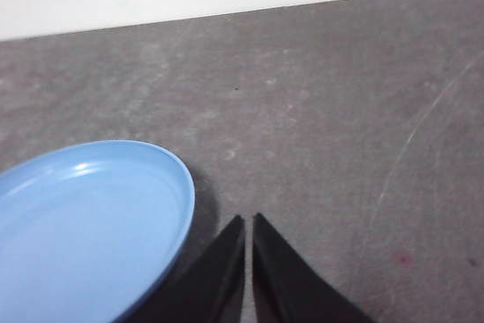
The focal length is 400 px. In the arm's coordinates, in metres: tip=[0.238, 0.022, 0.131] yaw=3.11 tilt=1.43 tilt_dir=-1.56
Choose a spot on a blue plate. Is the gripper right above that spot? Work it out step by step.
Blue plate: at (68, 237)
Going straight down, the gripper lands: below the image
Error right in the image ~ -0.159 m
Error up in the image ~ 0.128 m
Image right, in the arm's axes = (cos(yaw), sin(yaw)) = (cos(3.11), sin(3.11)) = (-1.000, 0.032)
Image up, in the arm's axes = (-sin(yaw), cos(yaw)) = (-0.032, -1.000)
Move = error right * image right + error up * image up = -0.159 * (-1.000, 0.032) + 0.128 * (-0.032, -1.000) = (0.155, -0.133) m
New position = tip + move = (0.238, 0.022) + (0.155, -0.133) = (0.393, -0.111) m
Distance to move = sqrt(0.155**2 + (-0.133)**2) = 0.204 m
Lined up (within 0.02 m)? 0.204 >= 0.02, so no
